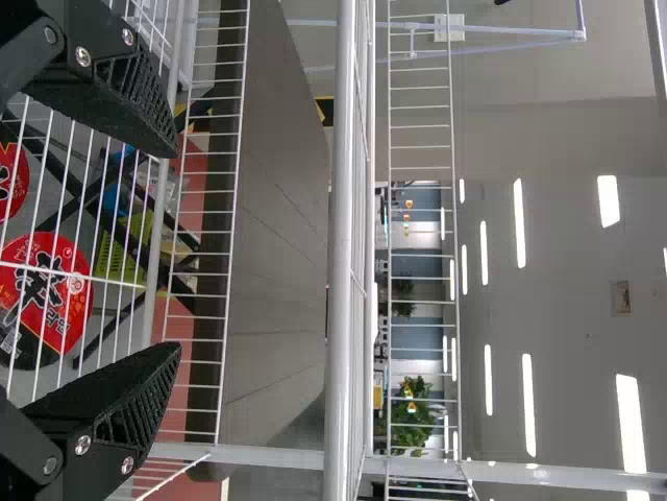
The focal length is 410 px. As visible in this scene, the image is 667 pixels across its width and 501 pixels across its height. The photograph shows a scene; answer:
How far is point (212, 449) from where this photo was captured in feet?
1.51

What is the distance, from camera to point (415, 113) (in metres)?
1.63
